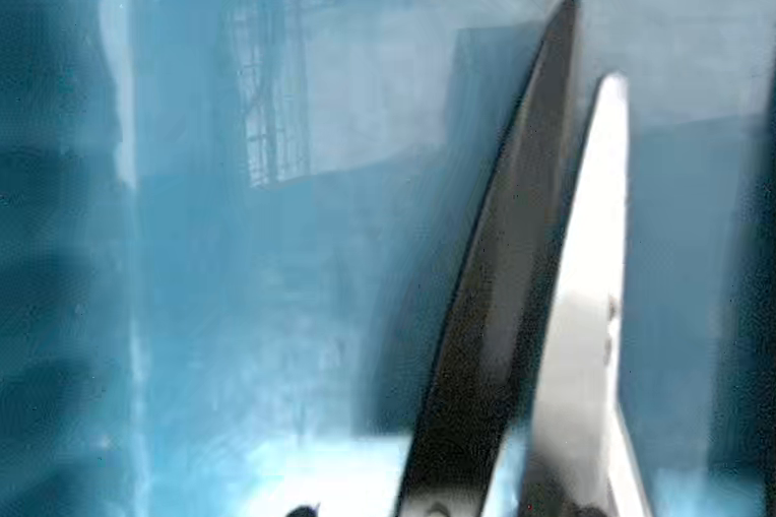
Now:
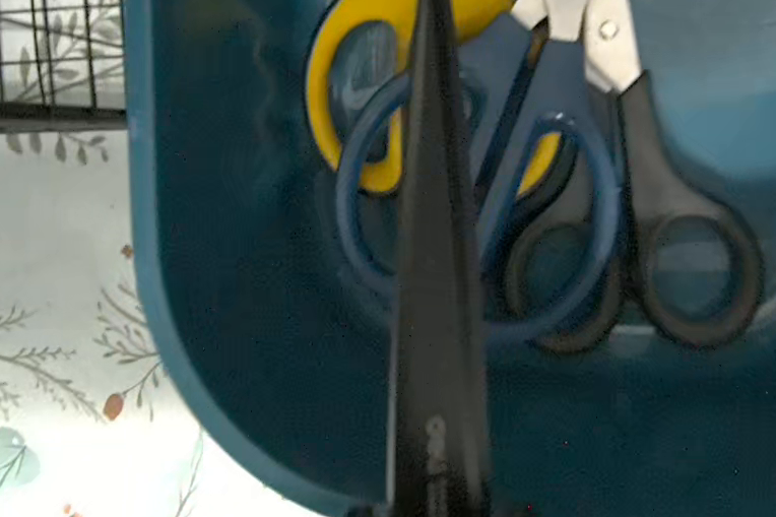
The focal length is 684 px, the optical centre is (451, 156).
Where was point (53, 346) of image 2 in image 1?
out of view
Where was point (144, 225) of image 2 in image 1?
out of view
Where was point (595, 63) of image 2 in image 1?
out of view
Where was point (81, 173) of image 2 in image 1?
out of view
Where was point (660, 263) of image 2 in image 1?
out of view
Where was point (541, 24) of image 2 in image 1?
out of view
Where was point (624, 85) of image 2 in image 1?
out of view
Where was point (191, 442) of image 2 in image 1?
out of view
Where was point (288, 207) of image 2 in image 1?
out of view
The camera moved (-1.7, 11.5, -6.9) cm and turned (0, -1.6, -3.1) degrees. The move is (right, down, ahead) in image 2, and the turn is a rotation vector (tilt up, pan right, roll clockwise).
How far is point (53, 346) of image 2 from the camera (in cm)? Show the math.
Same point in image 1: out of view, so can't triangulate
Depth by eye ≈ 20.8 cm
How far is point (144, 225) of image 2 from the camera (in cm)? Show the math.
Same point in image 1: out of view, so can't triangulate
Depth by eye ≈ 12.9 cm
